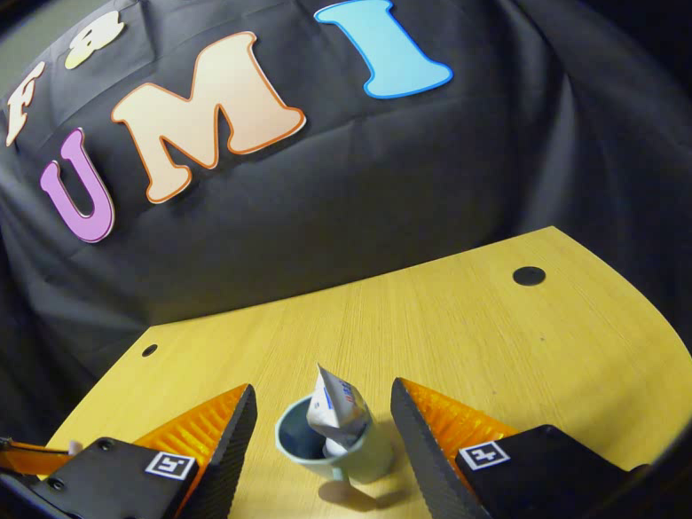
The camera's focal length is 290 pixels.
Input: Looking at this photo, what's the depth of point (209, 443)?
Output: ~3.1 inches
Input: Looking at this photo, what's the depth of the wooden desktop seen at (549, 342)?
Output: ~9.9 inches
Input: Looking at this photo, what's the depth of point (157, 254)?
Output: ~22.1 inches
